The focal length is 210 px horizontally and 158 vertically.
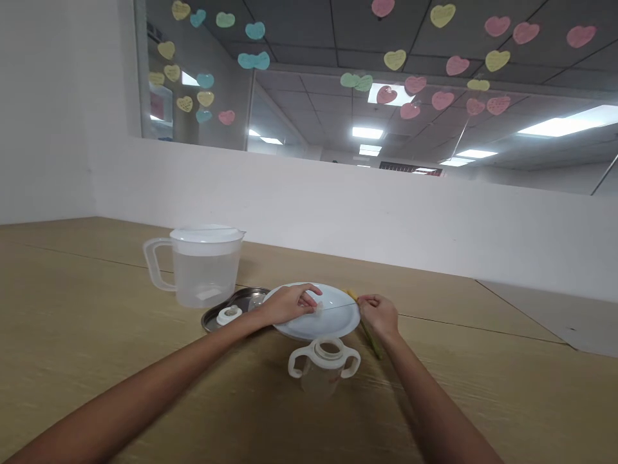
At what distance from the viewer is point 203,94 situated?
81.9 centimetres

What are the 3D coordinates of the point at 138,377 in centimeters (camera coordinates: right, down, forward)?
(-18.3, 20.7, 23.4)

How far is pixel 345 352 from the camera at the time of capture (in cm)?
28.5

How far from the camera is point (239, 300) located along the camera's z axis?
516mm

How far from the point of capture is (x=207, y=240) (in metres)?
0.43

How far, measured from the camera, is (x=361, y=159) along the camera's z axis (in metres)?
5.51

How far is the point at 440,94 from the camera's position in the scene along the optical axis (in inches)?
26.64

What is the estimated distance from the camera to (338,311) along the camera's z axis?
17.72 inches

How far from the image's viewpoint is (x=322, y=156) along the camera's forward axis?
5.04 meters

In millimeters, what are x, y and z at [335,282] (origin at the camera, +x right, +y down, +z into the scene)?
(97, 239, 721)

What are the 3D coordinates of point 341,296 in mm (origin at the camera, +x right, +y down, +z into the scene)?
(76, 197, 471)

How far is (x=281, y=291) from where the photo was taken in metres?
0.34
